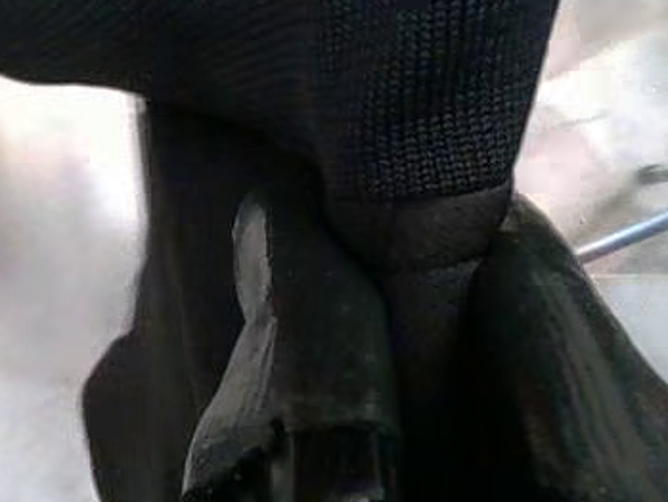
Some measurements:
pixel [307, 244] z-depth - 2.8 inches
nearest pick (pixel [429, 133], pixel [16, 435]) - pixel [429, 133]
camera-to-pixel [588, 332] distance - 2.5 inches
pixel [10, 230] vs pixel [425, 12] farther - pixel [10, 230]
Distance (pixel [307, 244], pixel [10, 230]) - 28.8 inches
pixel [425, 12] distance from pixel [16, 435] - 29.0 inches
spatial distance pixel [429, 133] to pixel [588, 332] - 0.8 inches
